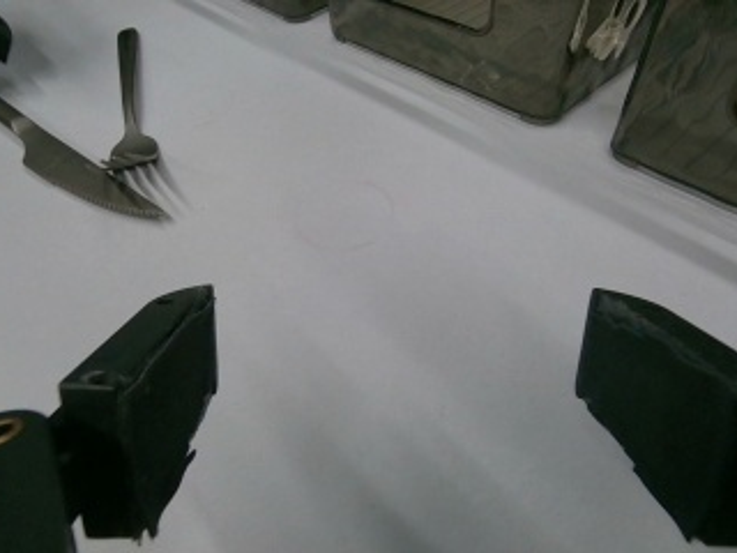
Query: i need the depth for the spot at column 558, row 487
Use a full sentence.
Result: From the lens, the spot at column 558, row 487 is about 0.126 metres away.
Query: depth of the spot at column 678, row 286
Use a full sentence.
Result: Seen from the camera, the spot at column 678, row 286 lies at a depth of 0.161 metres.
Query: quick check: the spot at column 14, row 385 or the spot at column 323, row 141 closer to cam? Use a full sentence.
Result: Between the spot at column 14, row 385 and the spot at column 323, row 141, the one that comes first in depth is the spot at column 14, row 385.
Query: The spot at column 454, row 402 — depth? Use a full sentence.
Result: Along the camera's viewing axis, the spot at column 454, row 402 is 0.143 metres out.
Query: Camera distance of the spot at column 279, row 217? Use a full sentence.
Result: The spot at column 279, row 217 has a depth from the camera of 0.199 metres.
Query: Estimate the camera's range to the spot at column 708, row 406. Use a full sentence.
Result: The distance from the camera to the spot at column 708, row 406 is 0.069 metres.
Query: how far between the spot at column 279, row 217 and the spot at column 558, row 487
Use a full sentence.
Result: The distance of the spot at column 279, row 217 from the spot at column 558, row 487 is about 0.134 metres.
